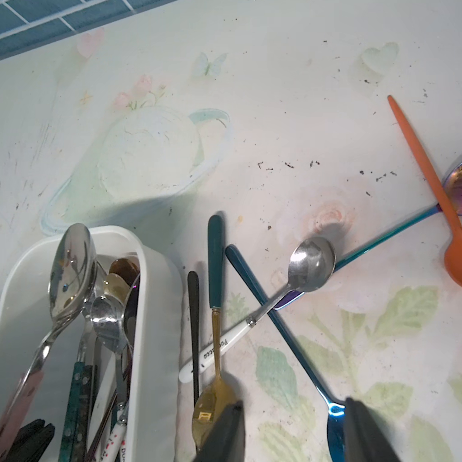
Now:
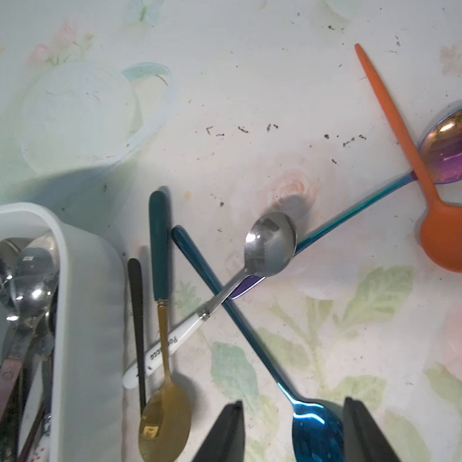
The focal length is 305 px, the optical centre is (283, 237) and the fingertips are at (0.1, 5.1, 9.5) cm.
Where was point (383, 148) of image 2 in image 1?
[412, 183]
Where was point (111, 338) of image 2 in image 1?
[171, 341]
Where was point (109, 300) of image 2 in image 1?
[170, 308]
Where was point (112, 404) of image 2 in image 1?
[170, 399]
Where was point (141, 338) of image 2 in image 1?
[196, 339]
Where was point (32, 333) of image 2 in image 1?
[106, 334]
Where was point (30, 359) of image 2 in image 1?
[100, 357]
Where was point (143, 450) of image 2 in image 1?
[196, 435]
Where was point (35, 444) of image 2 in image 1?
[106, 431]
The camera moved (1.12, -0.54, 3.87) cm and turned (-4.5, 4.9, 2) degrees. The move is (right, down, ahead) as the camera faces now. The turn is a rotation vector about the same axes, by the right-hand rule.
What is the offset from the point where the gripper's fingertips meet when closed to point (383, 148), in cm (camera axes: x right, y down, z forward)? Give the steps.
Match in image 1: (412, 183)
Lens distortion: small
Without the rotation = (412, 183) rotated by (4.5, -4.9, -2) degrees = (382, 156)
Disparity in y = 156 - 148 = 8 px, too small to triangulate
Depth ~ 22.4 cm
Right of the camera ~ 7.3 cm
Down from the camera ~ -6.1 cm
Offset = (right, down, depth) - fingertips = (7.3, -6.1, 22.4) - (0.1, 5.1, 9.5) = (7.2, -11.2, 12.9) cm
Would the fingertips close on that exact spot? no
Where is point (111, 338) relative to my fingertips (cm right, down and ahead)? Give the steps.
Match in image 1: (171, 341)
Lens distortion: small
Without the rotation = (171, 341) rotated by (4.5, -4.9, -2) degrees = (147, 322)
Disparity in x = 147 - 111 = 36 px
Pixels from centre = 147 - 283 = -136 px
Depth = (focal length * move right - pixels from centre * move ahead) / disparity = (305 * 1.12 - (-136) * 3.87) / 36 = (341.6 - (-526.32)) / 36 = 867.92 / 36 = 24.1 cm
Right of the camera ~ -13.6 cm
Down from the camera ~ 7.4 cm
Offset = (right, down, depth) - fingertips = (-13.6, 7.4, 24.1) - (0.1, 5.1, 9.5) = (-13.7, 2.3, 14.6) cm
Would the fingertips close on that exact spot? no
